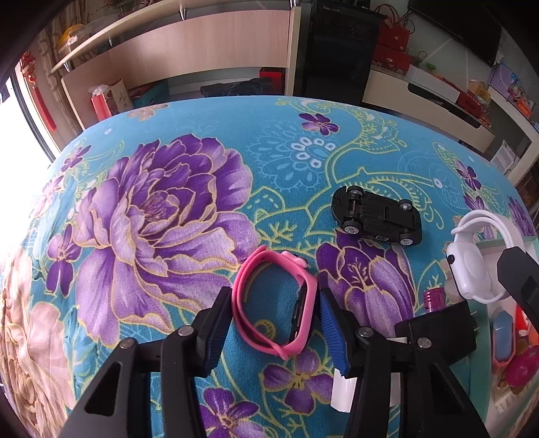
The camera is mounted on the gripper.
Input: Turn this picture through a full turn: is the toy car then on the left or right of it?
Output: right
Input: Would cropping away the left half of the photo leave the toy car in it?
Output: yes
